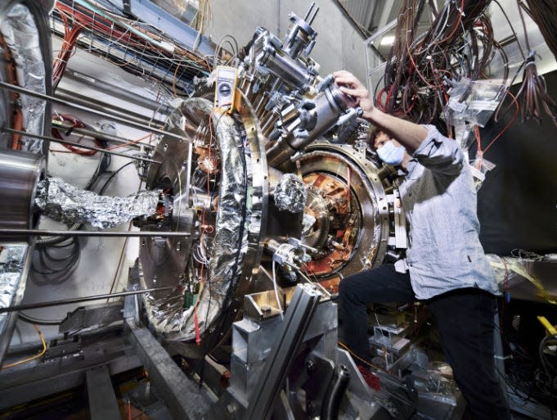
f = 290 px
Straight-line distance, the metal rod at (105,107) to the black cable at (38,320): 4.7 feet.
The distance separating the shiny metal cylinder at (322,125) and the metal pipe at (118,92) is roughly 5.7 feet.
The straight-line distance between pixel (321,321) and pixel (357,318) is 2.3 feet.
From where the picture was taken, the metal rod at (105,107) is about 6.7 feet away.
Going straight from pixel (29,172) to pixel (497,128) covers 9.5 feet.
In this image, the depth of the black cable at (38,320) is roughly 5.8 feet.
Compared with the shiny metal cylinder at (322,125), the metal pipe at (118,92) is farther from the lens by 3.1 feet.
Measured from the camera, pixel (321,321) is 3.3 feet away.
